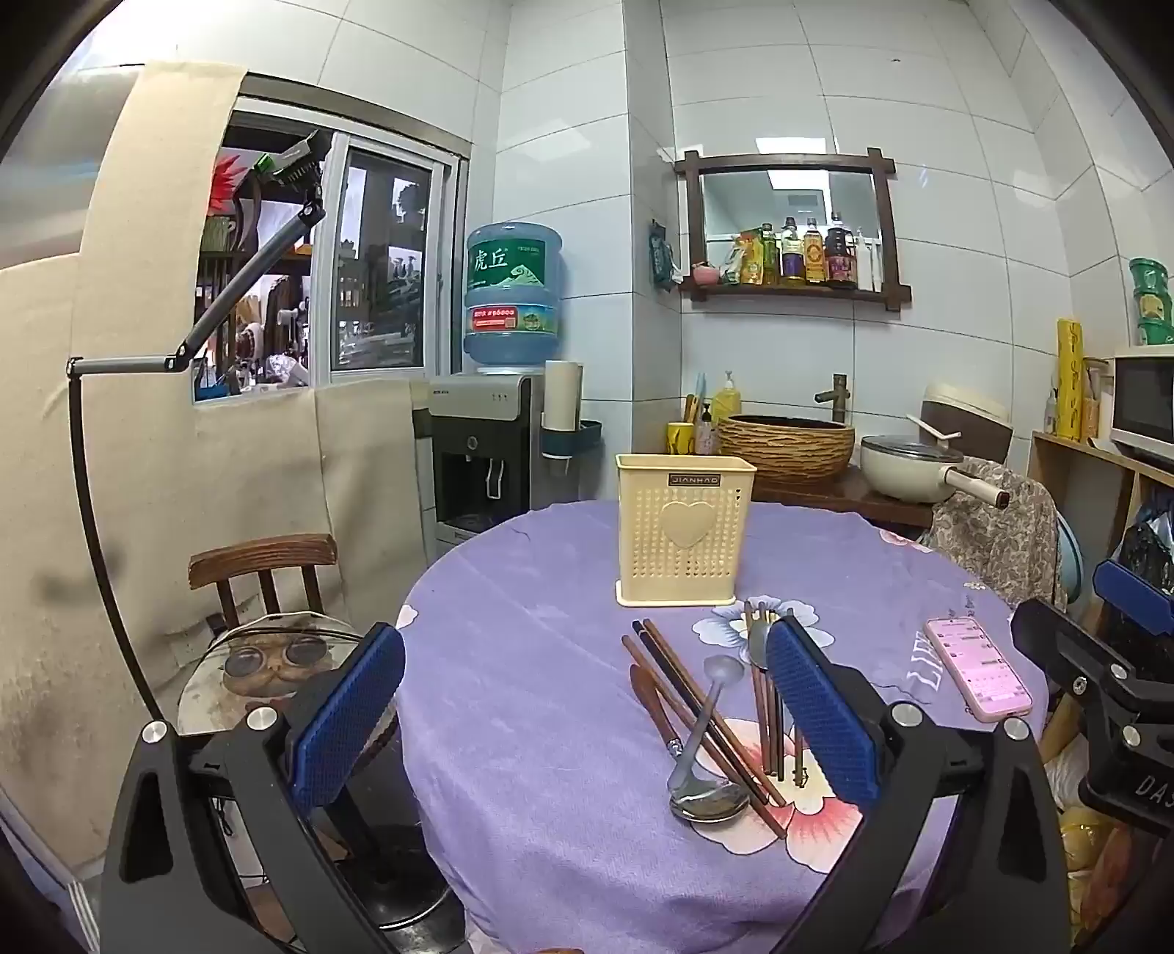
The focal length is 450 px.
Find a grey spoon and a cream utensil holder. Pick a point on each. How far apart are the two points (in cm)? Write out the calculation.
Grey spoon: at (711, 803), depth ~ 20.9 cm
Cream utensil holder: at (682, 508), depth ~ 44.2 cm
Offset in the image plane ~ 16.7 cm
Depth offset = 44.2 - 20.9 = 23.3 cm
Total distance = sqrt(offset in the image plane**2 + depth offset**2) = sqrt(16.7**2 + 23.3**2) = 28.7 cm
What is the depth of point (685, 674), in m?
0.350
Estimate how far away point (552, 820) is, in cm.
21.2
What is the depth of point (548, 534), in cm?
67.3
